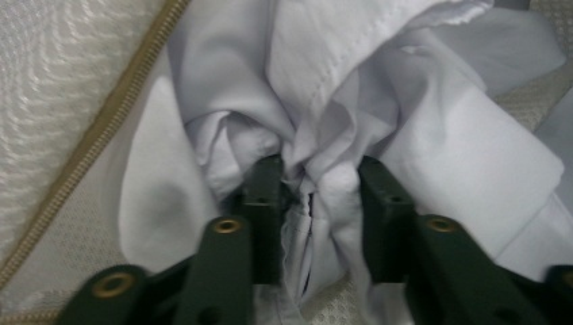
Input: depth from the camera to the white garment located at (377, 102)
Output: 99 mm
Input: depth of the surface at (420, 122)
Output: 88 mm
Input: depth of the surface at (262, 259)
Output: 74 mm
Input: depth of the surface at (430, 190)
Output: 87 mm
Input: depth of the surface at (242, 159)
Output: 99 mm
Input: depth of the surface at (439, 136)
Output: 87 mm
